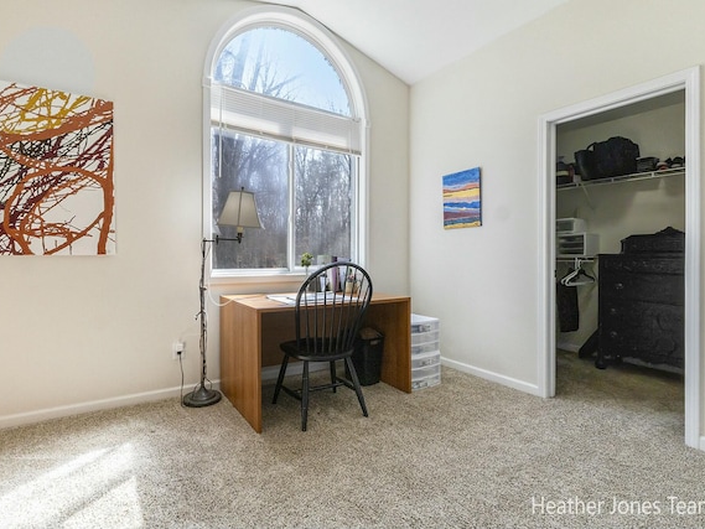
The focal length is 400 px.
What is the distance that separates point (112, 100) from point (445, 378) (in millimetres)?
3092

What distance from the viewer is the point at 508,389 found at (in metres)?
2.98

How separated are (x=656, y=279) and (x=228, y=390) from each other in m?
3.34

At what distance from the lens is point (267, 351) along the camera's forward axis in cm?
305

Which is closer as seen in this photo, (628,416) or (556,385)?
(628,416)

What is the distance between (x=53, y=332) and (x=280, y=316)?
1.45 m

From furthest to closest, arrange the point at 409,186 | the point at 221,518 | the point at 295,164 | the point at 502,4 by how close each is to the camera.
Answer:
the point at 409,186, the point at 295,164, the point at 502,4, the point at 221,518

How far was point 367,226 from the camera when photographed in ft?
11.9

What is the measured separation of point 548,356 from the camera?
2.82 meters

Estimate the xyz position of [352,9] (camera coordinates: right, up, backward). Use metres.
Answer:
(0.00, 1.96, -3.04)

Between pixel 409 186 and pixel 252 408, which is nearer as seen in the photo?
pixel 252 408

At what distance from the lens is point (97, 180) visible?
241 cm

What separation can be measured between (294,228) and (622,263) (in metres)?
2.75

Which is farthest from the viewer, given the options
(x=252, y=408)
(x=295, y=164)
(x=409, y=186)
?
(x=409, y=186)

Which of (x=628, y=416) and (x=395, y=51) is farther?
(x=395, y=51)

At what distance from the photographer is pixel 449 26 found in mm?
3041

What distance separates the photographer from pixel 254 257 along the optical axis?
3162mm

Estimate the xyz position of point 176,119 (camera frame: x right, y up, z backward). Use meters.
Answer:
(-1.22, 1.00, -2.68)

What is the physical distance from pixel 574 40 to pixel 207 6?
2.51 meters

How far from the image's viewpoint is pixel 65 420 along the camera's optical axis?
7.53 feet

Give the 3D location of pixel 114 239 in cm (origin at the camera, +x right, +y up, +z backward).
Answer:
(-152, 16, -247)

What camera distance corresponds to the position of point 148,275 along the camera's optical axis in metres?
2.60

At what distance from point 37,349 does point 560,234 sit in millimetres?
4210
